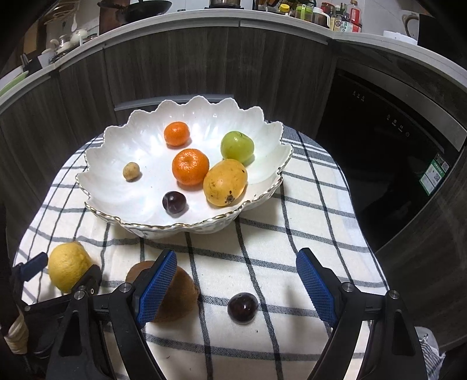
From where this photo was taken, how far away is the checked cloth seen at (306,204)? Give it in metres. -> Depth: 0.237 metres.
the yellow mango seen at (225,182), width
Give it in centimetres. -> It's about 4.7 centimetres across.
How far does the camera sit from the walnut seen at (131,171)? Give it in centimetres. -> 22.3 centimetres.
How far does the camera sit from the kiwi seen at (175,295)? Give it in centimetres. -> It's 11.5 centimetres away.
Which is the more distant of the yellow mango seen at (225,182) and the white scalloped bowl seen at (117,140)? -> The white scalloped bowl, by depth.
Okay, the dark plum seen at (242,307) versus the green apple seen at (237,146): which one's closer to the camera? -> The dark plum sits closer.
